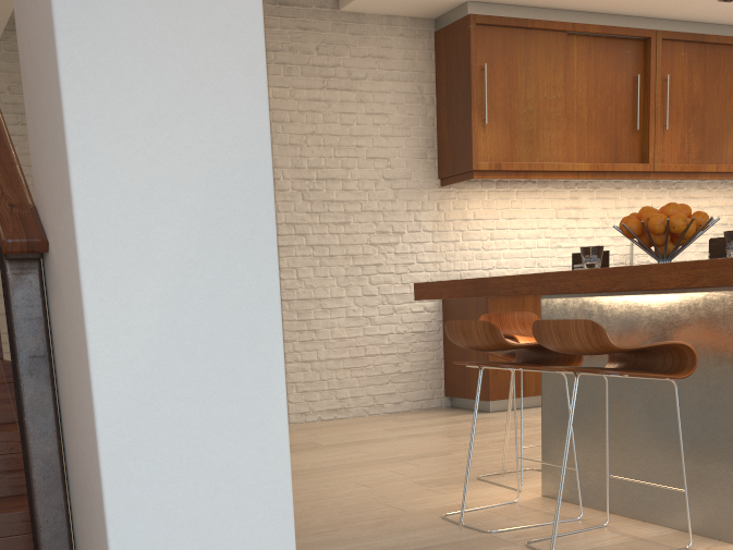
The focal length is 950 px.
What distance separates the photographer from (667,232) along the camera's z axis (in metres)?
3.51

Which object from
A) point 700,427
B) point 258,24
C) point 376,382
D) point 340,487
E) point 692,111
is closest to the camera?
point 258,24

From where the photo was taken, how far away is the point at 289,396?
269 inches

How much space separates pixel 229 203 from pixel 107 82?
34 centimetres

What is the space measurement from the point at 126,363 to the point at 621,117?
21.1 feet

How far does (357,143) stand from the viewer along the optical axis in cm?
718

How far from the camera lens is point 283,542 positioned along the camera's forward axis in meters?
2.17

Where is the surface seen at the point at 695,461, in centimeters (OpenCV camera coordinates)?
(113, 63, 326)

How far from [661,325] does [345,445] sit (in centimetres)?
267

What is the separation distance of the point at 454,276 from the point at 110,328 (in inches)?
222

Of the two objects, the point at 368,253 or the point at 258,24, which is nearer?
the point at 258,24

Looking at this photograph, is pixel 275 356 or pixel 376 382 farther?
pixel 376 382

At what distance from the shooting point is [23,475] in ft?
8.88

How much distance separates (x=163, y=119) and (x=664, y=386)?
2085 mm

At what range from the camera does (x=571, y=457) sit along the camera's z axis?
12.6 feet

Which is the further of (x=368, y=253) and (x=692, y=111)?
(x=692, y=111)

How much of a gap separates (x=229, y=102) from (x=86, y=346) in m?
0.61

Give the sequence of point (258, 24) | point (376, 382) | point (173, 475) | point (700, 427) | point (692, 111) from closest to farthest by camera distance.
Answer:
point (173, 475)
point (258, 24)
point (700, 427)
point (376, 382)
point (692, 111)

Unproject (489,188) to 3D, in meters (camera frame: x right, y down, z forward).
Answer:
(0.94, -0.63, 7.70)

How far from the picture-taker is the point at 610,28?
25.2 ft

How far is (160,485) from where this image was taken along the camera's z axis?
2.05 m

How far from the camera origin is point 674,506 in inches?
131

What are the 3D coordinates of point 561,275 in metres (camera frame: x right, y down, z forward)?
(0.64, 0.01, 3.28)
